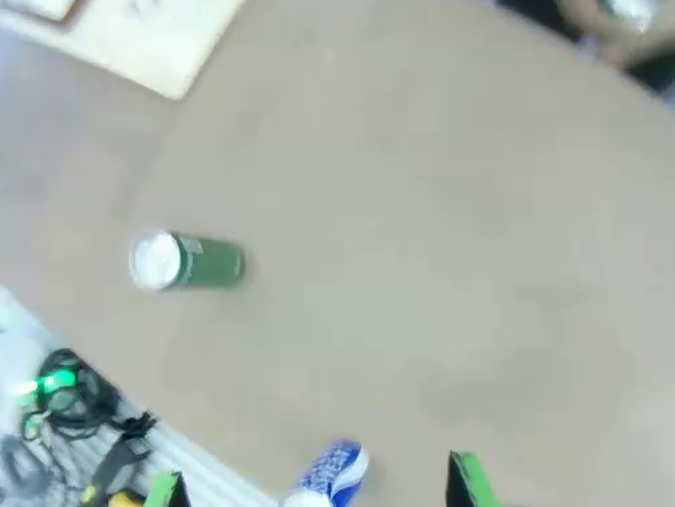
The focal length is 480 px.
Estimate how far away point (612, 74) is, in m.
0.39
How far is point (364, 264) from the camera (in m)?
0.47
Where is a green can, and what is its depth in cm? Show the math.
Location: (165, 260)
Edges: (186, 235), (186, 286)
Size in the image = 286 − 235 = 51 px
Actual size ≈ 4.3 cm
Distance from the camera = focal length × actual size ÷ size in the image = 480 × 4.3 ÷ 51 = 40.5 cm
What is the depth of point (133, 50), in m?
0.52
